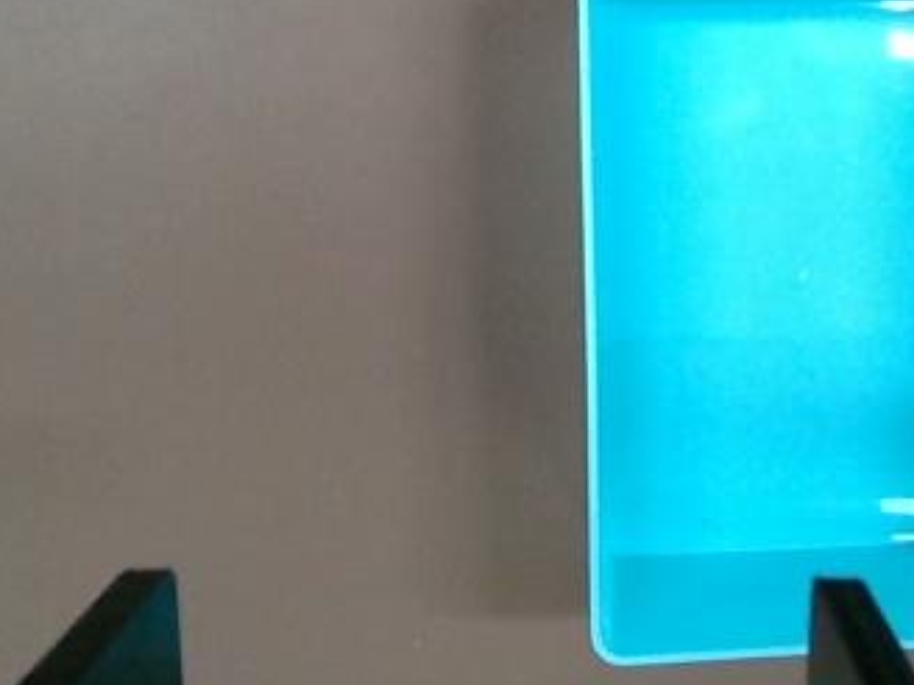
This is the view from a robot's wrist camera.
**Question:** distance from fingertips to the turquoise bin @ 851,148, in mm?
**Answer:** 448

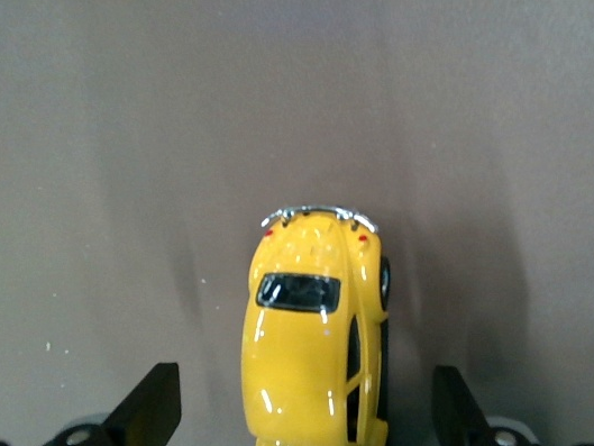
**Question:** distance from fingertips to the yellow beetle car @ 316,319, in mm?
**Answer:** 45

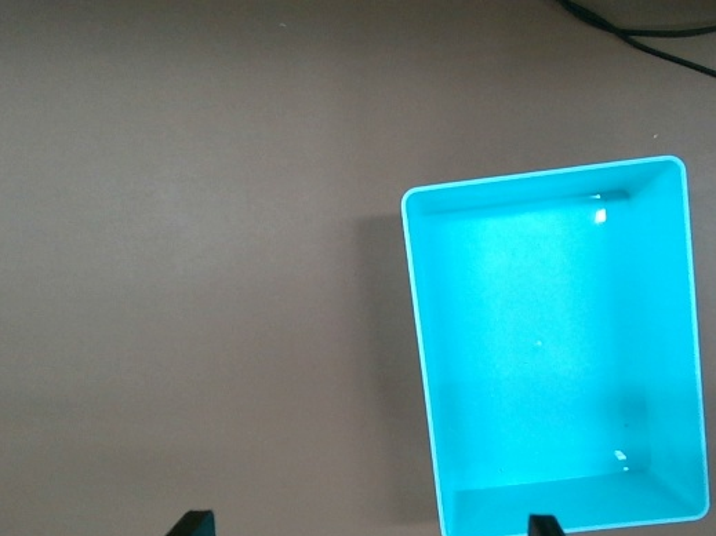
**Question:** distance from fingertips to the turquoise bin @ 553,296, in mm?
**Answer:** 433

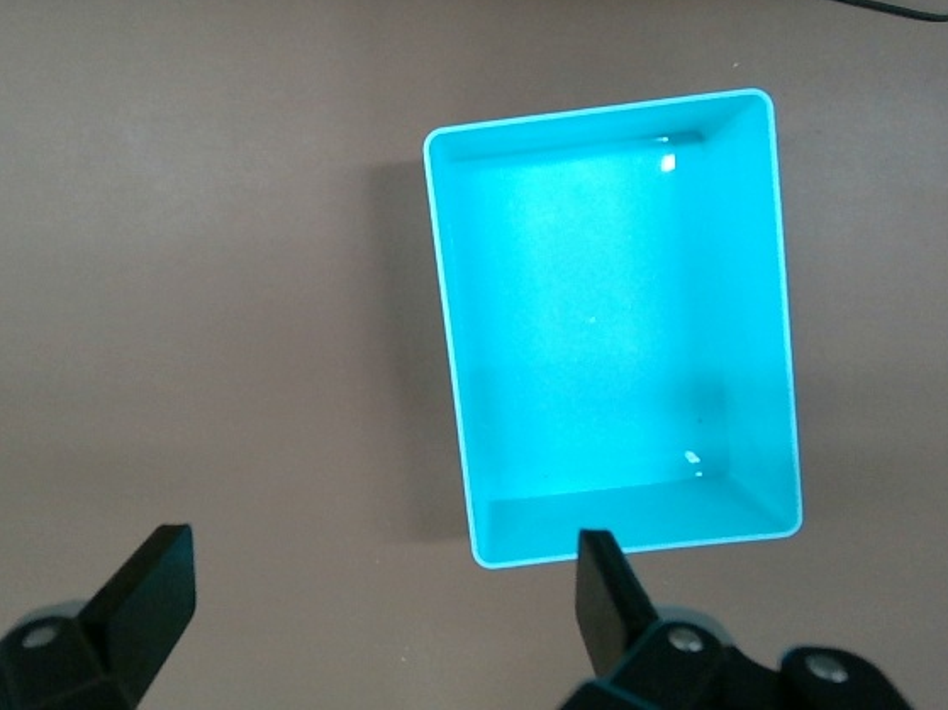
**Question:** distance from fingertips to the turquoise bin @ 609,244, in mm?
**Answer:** 435

